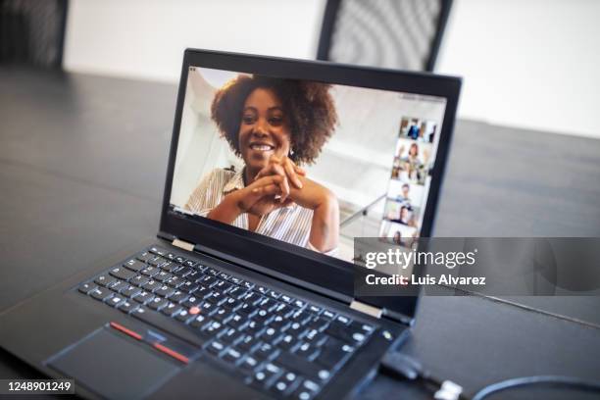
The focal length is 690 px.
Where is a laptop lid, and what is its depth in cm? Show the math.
Pixel: (321, 146)
Edges: (168, 167), (444, 164)
Span in pixels = √((444 - 168)² + (167 - 164)²) = 276 px
Actual span ≈ 29.3 cm
Distance = focal length × actual span / span in pixels = 690 × 29.3 / 276 = 73.2 cm
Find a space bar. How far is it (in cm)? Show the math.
Pixel: (168, 325)
Edges: (135, 310), (204, 342)
Span in pixels = √((204 - 135)² + (342 - 310)²) = 76 px
Actual span ≈ 7.2 cm
Distance = focal length × actual span / span in pixels = 690 × 7.2 / 76 = 65.4 cm
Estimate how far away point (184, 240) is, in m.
0.81
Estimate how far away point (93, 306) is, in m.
0.69
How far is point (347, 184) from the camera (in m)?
0.71
